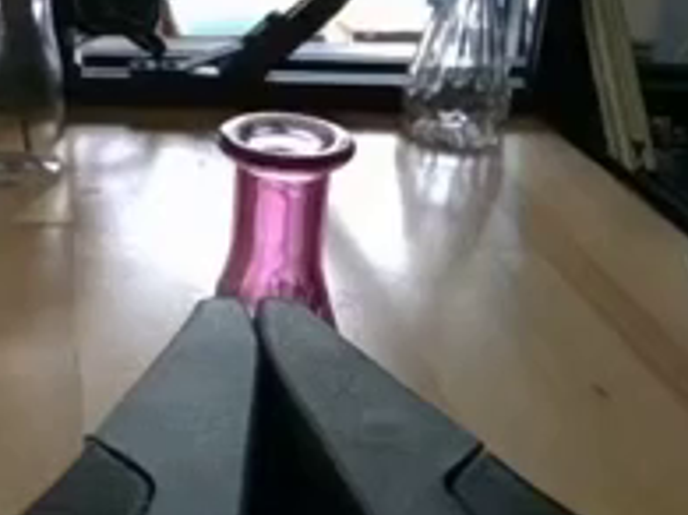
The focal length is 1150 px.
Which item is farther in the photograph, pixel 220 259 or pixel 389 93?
pixel 389 93

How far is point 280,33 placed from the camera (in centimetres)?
78.1

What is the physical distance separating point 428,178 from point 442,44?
10.5cm

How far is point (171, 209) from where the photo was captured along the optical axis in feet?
2.014

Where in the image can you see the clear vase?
(15, 75)

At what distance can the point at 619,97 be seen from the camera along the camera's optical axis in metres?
0.772

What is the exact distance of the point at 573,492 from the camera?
0.430 m

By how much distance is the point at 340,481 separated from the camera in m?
0.074

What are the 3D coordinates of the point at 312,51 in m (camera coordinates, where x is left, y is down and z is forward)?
(0.025, -0.149, 0.825)

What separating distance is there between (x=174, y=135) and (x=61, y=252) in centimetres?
19.1

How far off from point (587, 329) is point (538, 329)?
2.3 centimetres

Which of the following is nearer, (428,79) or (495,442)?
(495,442)

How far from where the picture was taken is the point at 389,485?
0.233 feet

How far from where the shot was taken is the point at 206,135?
72.8 cm

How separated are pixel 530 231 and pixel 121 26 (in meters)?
0.315

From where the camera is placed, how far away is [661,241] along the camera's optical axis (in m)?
0.656

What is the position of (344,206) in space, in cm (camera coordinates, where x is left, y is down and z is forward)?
(0.2, -2.9, 65.0)

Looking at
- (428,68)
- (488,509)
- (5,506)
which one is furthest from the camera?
(428,68)
